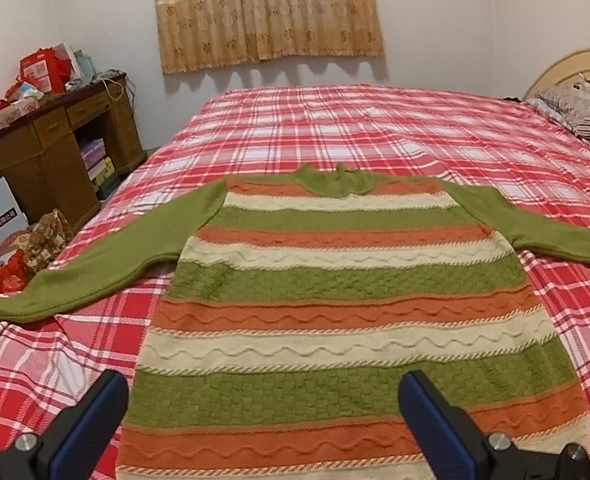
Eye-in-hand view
Input: Could you check if the striped knit sweater near (323, 320) is closer to the camera than 54 centimeters?
Output: Yes
Input: Could you check if the bedroom bed near (376, 128) is closer to the camera than 200 centimeters?
Output: Yes
Input: Could you check if pixel (393, 153) is closer to the camera than 30 centimeters?
Output: No
Input: Could you check if pixel (73, 80) is closer to the camera than 100 centimeters?
Output: No
Input: Could you check if pixel (219, 112) is closer to the camera than 43 centimeters?
Output: No
Input: Could you check if pixel (109, 283) is closer to the camera than 20 centimeters?
Output: No
Input: If I'm looking through this camera, how far away is pixel (490, 321)?
Output: 26.4 centimeters
Input: how far away is pixel (128, 159) from the camera in this shot
Output: 208.7 centimeters
